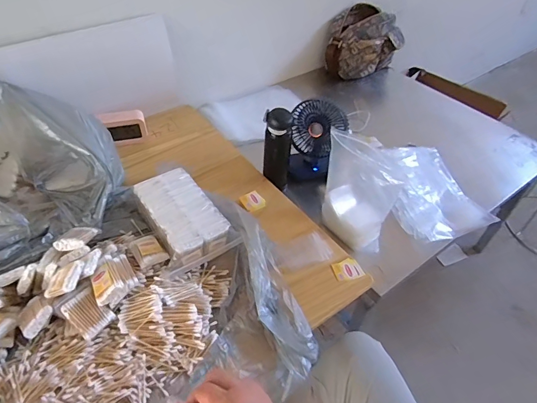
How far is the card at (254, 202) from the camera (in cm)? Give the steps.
Edge pixels: (243, 206), (262, 197)
Real size ~ 5.0 cm
Size in pixels = sqrt((262 - 243)**2 + (206 - 197)**2) = 21 px
Focal length ~ 370 px
Depth = focal length * real size / size in pixels = 370 * 5.0 / 21 = 88.1 cm
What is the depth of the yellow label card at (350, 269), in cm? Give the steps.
Edge pixels: (334, 275), (359, 265)
Real size ~ 5.4 cm
Size in pixels = sqrt((359 - 334)**2 + (275 - 265)**2) = 27 px
Depth = focal length * real size / size in pixels = 370 * 5.4 / 27 = 74.0 cm
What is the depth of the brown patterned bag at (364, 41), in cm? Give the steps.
Edge pixels: (327, 41), (404, 41)
Real size ~ 28.5 cm
Size in pixels = 404 - 327 = 77 px
Depth = focal length * real size / size in pixels = 370 * 28.5 / 77 = 136.9 cm
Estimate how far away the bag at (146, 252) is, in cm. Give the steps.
Edge pixels: (140, 237), (155, 264)
Real size ~ 6.0 cm
Size in pixels = sqrt((155 - 140)**2 + (264 - 237)**2) = 31 px
Depth = focal length * real size / size in pixels = 370 * 6.0 / 31 = 71.6 cm
